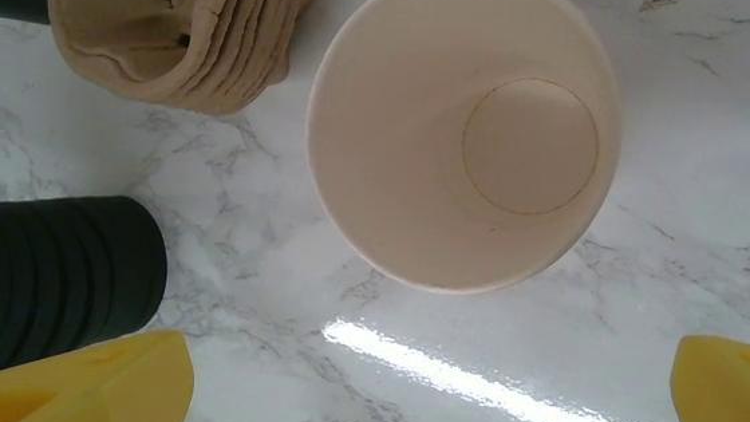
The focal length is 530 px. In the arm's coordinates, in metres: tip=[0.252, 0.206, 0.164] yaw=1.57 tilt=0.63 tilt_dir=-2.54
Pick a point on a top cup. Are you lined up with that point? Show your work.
Top cup: pixel (465, 131)
Going straight down, the gripper lands at: (563, 262)
Gap right in the picture: about -0.044 m
Gap up in the picture: about 0.059 m
Picture right, in the arm's axes = (cos(yaw), sin(yaw)) = (cos(1.57), sin(1.57)) = (0.001, 1.000)
Picture up, in the arm's axes = (-sin(yaw), cos(yaw)) = (-1.000, 0.001)
Move = gap right * picture right + gap up * picture up = -0.044 * (0.001, 1.000) + 0.059 * (-1.000, 0.001) = (-0.059, -0.044) m
New position = tip + move = (0.252, 0.206) + (-0.059, -0.044) = (0.193, 0.162) m
Distance to move = sqrt((-0.059)^2 + (-0.044)^2) = 0.074 m
Lined up (within 0.02 m)? 0.074 >= 0.02, so no
